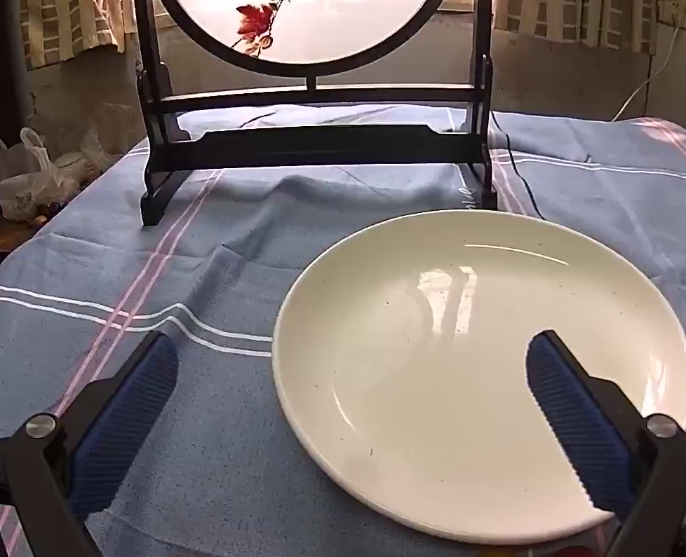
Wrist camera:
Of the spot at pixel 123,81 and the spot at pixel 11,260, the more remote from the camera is the spot at pixel 123,81.
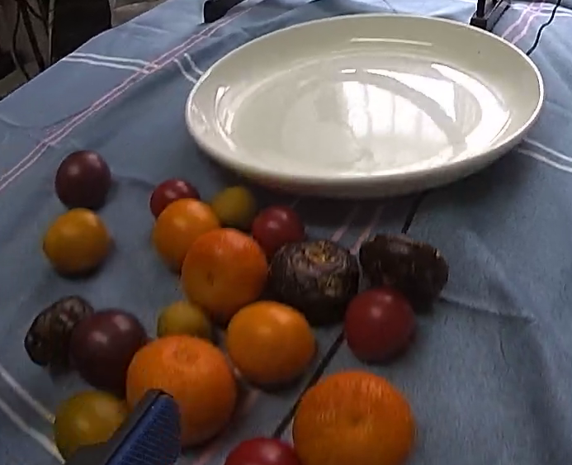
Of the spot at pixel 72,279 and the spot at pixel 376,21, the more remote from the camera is the spot at pixel 376,21.
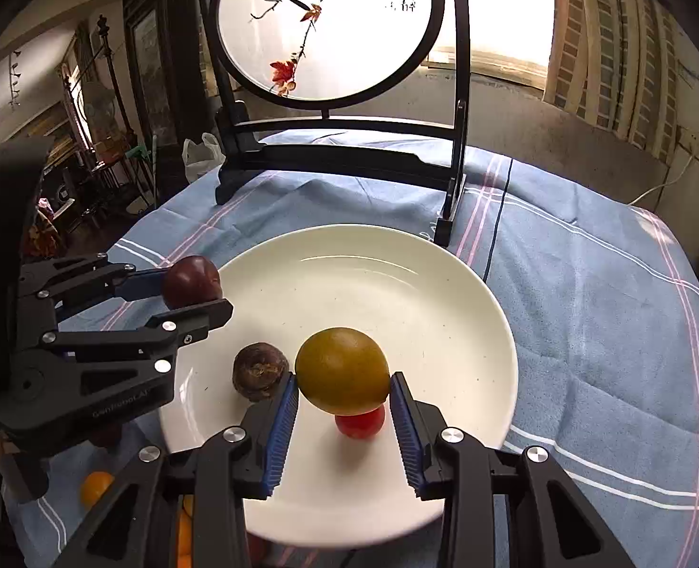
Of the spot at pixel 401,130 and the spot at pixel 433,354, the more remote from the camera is the spot at pixel 401,130.
